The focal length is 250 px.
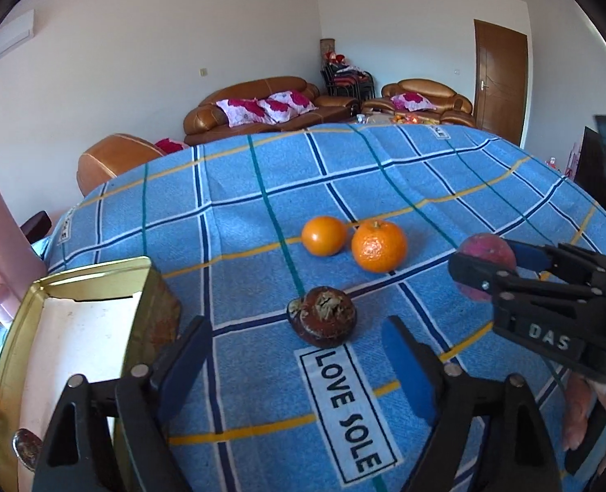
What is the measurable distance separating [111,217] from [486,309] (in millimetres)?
424

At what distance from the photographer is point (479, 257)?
0.127m

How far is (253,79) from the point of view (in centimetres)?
260.5

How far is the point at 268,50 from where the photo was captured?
2.563m

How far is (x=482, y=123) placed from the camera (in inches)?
110.99

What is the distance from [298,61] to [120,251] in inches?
156.60

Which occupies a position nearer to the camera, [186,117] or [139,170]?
[139,170]

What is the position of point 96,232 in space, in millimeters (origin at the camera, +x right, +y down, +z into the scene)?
(-276, -20, 250)

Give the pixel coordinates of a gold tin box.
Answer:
[79,341]

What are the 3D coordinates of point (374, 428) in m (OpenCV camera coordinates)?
(0.042, 0.103, 0.110)

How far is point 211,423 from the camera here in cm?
11.6

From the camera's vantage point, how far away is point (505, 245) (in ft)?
0.431

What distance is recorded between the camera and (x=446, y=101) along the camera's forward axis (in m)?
2.585

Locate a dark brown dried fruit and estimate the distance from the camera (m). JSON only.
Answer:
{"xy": [323, 315], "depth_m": 0.148}

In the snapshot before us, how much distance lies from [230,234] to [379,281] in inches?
6.02

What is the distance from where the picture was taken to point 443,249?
0.213 meters

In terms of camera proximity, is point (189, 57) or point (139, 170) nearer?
point (139, 170)

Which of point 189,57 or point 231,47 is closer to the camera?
point 189,57

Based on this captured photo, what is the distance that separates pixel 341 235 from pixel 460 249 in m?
0.101
